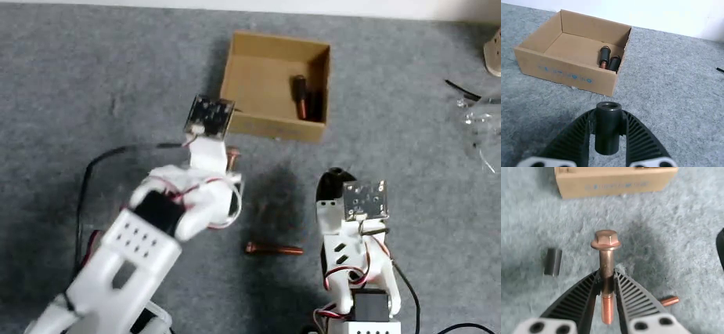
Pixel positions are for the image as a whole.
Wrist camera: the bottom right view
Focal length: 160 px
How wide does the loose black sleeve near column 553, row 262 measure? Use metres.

0.020

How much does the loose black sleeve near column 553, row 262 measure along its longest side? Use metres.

0.039

